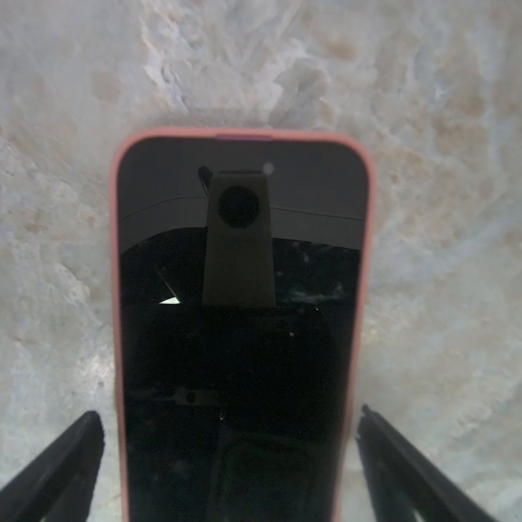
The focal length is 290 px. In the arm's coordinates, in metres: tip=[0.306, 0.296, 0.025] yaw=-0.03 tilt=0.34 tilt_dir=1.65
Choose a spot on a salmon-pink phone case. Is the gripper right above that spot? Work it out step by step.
Salmon-pink phone case: pixel (116, 271)
Spot straight below the gripper: (227, 425)
Offset right in the image ≈ -0.034 m
Offset up in the image ≈ 0.048 m
Image right, in the arm's axes = (cos(yaw), sin(yaw)) = (cos(-0.03), sin(-0.03)) = (1.000, -0.030)
Image up, in the arm's axes = (-sin(yaw), cos(yaw)) = (0.030, 1.000)
Move = offset right · image right + offset up · image up = -0.034 · (1.000, -0.030) + 0.048 · (0.030, 1.000) = (-0.033, 0.049) m
Goal = tip + move = (0.306, 0.296) + (-0.033, 0.049) = (0.273, 0.345) m
Length of the move = √((-0.033)² + 0.049²) = 0.059 m
Lined up (within 0.02 m)? 0.059 ≥ 0.02, so no
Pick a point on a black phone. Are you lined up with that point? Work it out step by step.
Black phone: pixel (242, 316)
Spot straight below the gripper: (227, 425)
Offset right in the image ≈ 0.004 m
Offset up in the image ≈ 0.034 m
Image right, in the arm's axes = (cos(yaw), sin(yaw)) = (cos(-0.03), sin(-0.03)) = (1.000, -0.030)
Image up, in the arm's axes = (-sin(yaw), cos(yaw)) = (0.030, 1.000)
Move = offset right · image right + offset up · image up = 0.004 · (1.000, -0.030) + 0.034 · (0.030, 1.000) = (0.005, 0.034) m
Goal = tip + move = (0.306, 0.296) + (0.005, 0.034) = (0.311, 0.330) m
Length of the move = √(0.005² + 0.034²) = 0.034 m
Lined up (within 0.02 m)? 0.034 ≥ 0.02, so no
